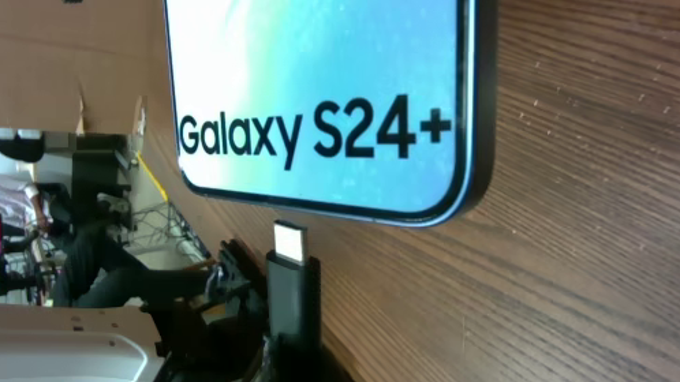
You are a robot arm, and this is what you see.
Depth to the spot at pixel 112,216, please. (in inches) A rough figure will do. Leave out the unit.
140
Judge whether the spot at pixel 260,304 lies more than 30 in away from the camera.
Nope.
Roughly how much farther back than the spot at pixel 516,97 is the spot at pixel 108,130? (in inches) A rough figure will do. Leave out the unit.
21
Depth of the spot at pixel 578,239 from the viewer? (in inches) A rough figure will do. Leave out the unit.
10
